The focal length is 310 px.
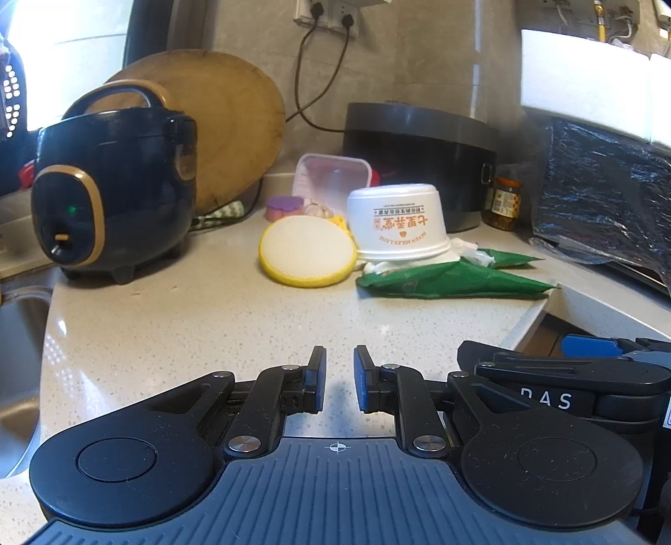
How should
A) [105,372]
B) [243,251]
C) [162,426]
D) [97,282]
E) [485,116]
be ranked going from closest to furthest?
[162,426] → [105,372] → [97,282] → [243,251] → [485,116]

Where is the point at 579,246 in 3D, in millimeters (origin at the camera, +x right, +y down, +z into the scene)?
(436, -66, 452)

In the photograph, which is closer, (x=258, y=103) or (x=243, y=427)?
(x=243, y=427)

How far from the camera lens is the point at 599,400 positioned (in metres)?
0.087

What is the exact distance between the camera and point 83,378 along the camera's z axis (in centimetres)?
16.2

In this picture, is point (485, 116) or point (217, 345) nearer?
point (217, 345)

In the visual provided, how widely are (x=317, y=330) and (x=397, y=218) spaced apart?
16.8cm

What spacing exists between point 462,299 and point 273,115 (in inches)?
16.97

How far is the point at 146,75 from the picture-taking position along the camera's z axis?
0.400 m

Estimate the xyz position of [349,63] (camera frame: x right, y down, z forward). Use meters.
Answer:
(0.029, -0.556, 0.671)

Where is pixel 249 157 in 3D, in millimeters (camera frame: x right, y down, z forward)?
(-146, -208, 488)

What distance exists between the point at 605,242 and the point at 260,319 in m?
0.563

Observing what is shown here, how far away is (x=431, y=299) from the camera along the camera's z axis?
324 millimetres

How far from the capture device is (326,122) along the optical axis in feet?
2.288

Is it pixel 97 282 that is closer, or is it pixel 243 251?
pixel 97 282

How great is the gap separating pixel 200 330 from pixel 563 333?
45.9 centimetres

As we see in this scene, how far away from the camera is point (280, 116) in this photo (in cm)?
50.2

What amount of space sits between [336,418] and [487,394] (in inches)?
4.12

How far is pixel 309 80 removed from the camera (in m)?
0.628

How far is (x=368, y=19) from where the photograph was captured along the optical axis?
0.646 meters

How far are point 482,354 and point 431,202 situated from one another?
24.5 cm

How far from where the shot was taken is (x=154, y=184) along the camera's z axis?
26.5 centimetres

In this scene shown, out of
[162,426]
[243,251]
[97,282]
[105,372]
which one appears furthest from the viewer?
[243,251]
